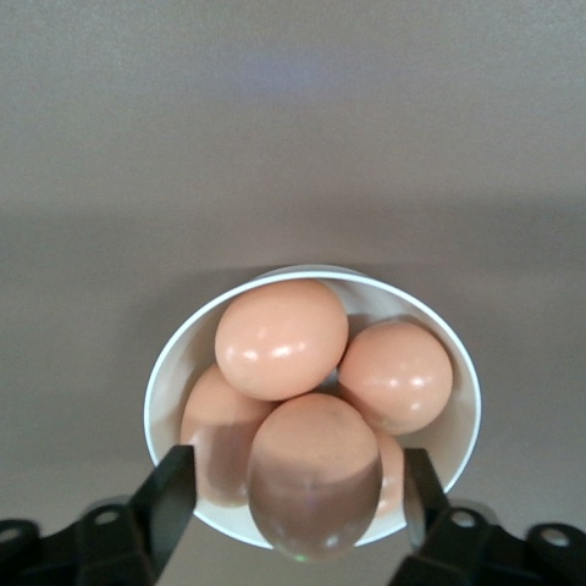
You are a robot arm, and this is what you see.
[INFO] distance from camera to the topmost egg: 5 in.
